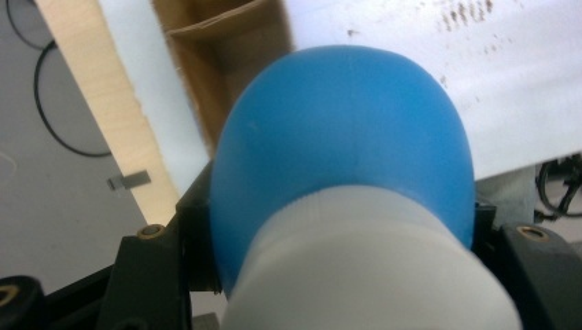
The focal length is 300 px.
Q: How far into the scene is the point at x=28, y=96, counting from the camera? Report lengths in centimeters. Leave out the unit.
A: 102.1
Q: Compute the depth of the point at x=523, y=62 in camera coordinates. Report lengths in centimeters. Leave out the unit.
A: 39.9
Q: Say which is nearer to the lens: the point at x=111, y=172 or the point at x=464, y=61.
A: point at x=464, y=61
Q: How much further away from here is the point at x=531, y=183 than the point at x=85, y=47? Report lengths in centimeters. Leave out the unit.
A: 12.7
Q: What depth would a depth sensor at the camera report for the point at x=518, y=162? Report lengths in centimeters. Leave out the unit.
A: 43.9
